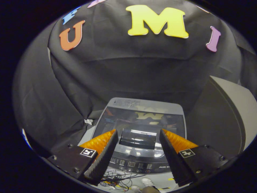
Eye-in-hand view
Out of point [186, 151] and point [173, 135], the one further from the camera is point [173, 135].
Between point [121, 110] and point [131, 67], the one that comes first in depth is point [121, 110].
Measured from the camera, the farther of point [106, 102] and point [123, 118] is point [106, 102].
